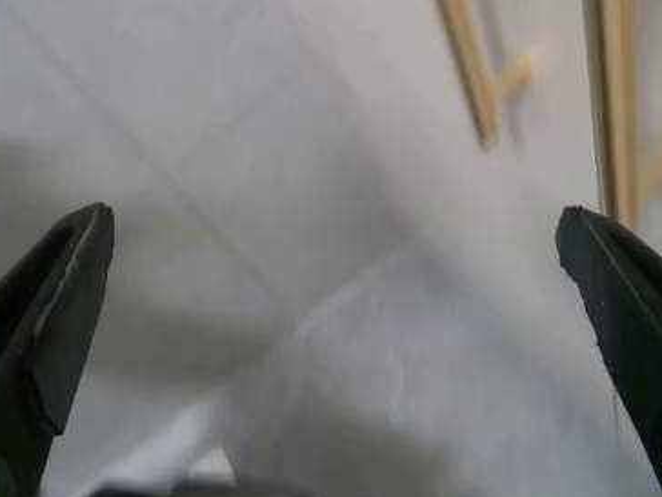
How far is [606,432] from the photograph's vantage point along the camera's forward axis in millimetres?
726

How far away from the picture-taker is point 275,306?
0.927 metres

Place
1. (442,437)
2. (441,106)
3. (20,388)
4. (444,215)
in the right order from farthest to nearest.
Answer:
1. (442,437)
2. (444,215)
3. (441,106)
4. (20,388)

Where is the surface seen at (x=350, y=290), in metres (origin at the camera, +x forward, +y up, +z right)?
(0.967, -0.067, 0.029)

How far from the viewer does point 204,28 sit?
0.599m

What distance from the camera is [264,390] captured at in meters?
0.937

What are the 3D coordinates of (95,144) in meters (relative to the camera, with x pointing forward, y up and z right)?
(0.625, 0.111, -0.252)

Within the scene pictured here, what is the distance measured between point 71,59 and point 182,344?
18.25 inches

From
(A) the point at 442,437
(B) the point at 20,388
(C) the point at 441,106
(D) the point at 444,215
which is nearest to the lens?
(B) the point at 20,388

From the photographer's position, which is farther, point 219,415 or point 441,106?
point 219,415

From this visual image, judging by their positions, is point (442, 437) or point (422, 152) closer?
point (422, 152)

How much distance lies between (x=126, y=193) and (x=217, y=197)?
113 mm

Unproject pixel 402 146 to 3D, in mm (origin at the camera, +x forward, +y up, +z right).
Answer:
(558, 94, 66)

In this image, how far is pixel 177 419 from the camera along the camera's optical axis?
979mm

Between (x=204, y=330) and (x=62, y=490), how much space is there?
394 millimetres

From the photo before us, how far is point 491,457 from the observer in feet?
2.479

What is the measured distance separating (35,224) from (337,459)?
19.61 inches

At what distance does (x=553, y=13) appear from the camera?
22.4 centimetres

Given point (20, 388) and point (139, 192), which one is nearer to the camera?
point (20, 388)

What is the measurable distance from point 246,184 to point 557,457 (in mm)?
497

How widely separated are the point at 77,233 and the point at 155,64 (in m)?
0.547

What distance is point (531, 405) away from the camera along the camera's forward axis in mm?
769

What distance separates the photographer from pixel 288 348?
957 millimetres
